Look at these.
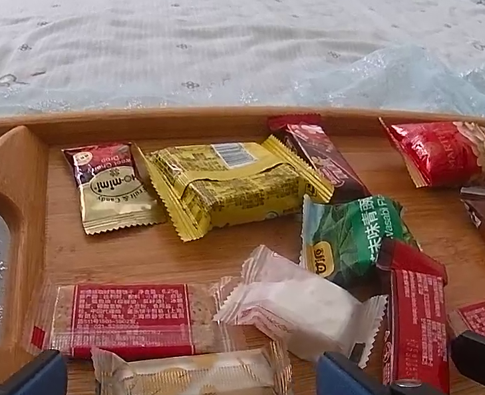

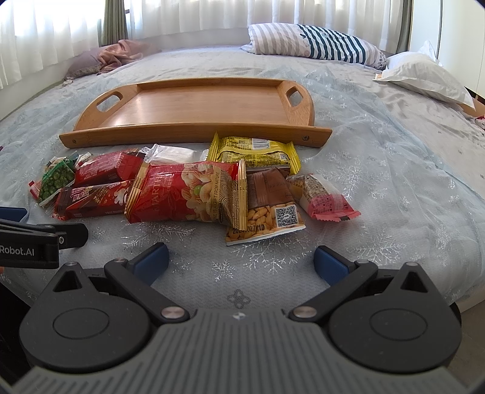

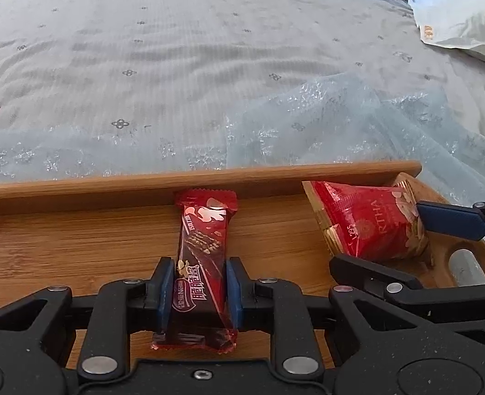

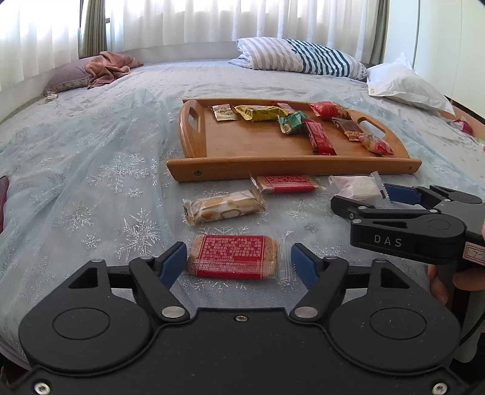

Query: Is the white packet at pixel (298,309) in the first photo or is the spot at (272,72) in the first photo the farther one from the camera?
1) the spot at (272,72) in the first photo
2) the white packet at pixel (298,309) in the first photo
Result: 1) the spot at (272,72) in the first photo
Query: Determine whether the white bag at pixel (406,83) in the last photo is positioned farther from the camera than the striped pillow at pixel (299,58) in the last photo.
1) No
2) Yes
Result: 1) No
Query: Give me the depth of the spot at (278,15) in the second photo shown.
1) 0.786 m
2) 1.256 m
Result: 2) 1.256 m
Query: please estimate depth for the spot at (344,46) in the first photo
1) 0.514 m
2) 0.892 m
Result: 1) 0.514 m
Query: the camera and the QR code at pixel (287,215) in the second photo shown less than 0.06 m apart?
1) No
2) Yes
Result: 1) No
